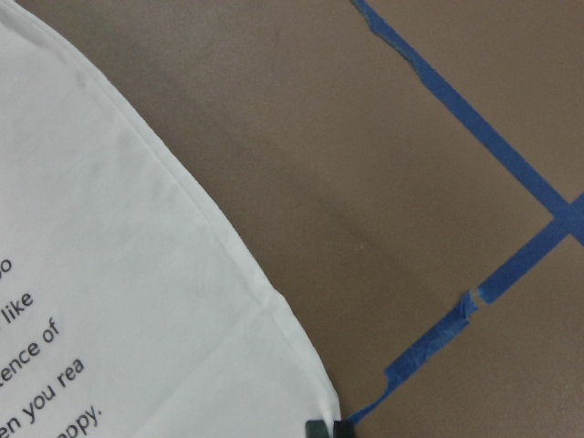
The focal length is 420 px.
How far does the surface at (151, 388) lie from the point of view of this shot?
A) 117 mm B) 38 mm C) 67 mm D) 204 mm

D)

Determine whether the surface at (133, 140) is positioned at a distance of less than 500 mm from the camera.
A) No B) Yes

B)

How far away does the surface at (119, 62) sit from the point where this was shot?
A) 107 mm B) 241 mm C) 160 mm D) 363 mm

B)

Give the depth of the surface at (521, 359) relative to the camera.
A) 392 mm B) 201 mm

B)

